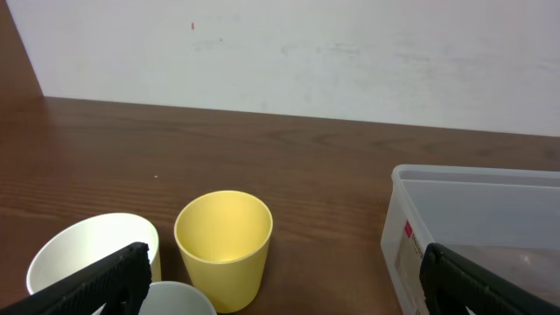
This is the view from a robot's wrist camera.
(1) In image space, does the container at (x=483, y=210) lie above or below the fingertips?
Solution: The container at (x=483, y=210) appears above the fingertips in the photo.
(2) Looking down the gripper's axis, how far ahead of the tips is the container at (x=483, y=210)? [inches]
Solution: Looks like 7.0 in.
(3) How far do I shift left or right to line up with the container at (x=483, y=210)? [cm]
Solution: It's 21.7 cm to the right.
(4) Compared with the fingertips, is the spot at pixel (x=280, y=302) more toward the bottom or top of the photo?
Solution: The spot at pixel (x=280, y=302) is nearer the bottom of the photo than the fingertips.
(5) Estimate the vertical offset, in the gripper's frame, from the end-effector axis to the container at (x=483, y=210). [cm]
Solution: The gripper should go 11.2 cm down.
